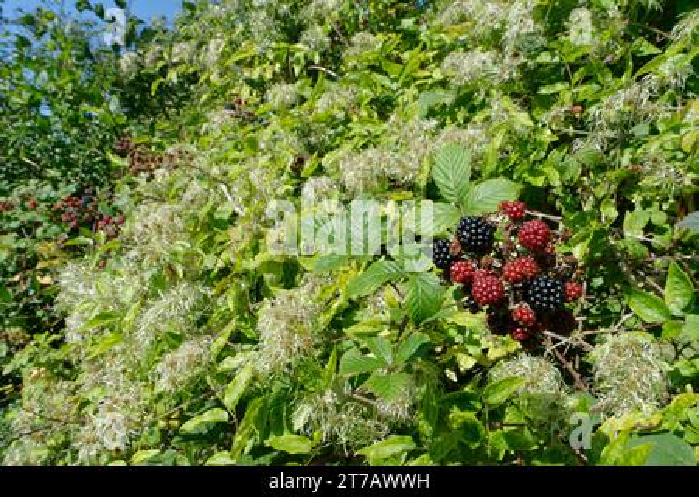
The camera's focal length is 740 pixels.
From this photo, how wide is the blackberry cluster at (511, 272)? 0.057 meters
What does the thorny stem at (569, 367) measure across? 0.004 meters
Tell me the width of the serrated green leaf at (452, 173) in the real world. 0.021 meters
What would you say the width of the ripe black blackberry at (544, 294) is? 0.020 meters
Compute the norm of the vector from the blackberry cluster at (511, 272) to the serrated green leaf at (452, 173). 0.076 meters
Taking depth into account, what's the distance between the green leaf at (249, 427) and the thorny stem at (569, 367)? 0.170 meters
